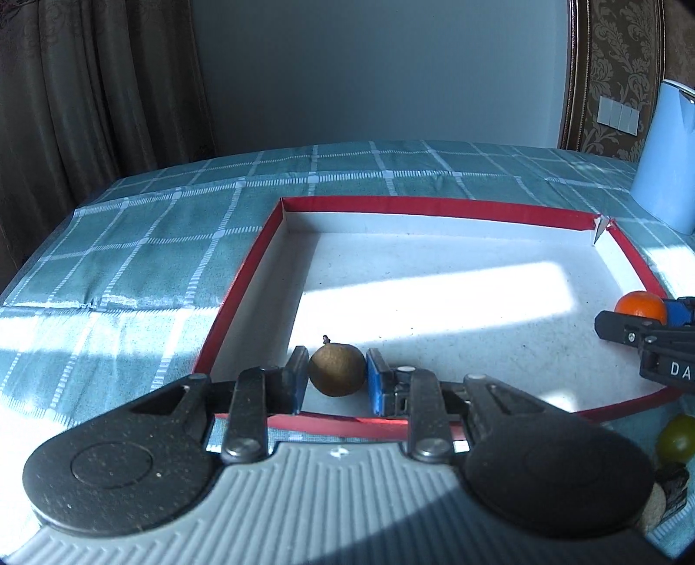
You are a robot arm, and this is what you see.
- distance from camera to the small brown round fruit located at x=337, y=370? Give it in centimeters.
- approximately 13.7 centimeters
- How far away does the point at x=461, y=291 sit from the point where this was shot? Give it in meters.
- approximately 0.217 meters
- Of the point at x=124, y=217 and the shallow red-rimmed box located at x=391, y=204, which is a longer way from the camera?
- the point at x=124, y=217
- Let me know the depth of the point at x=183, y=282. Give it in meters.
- approximately 0.243 meters
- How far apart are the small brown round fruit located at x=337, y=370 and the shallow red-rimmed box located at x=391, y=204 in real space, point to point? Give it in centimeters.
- approximately 16.9 centimeters
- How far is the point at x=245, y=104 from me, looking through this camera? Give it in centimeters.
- approximately 100.0 centimeters
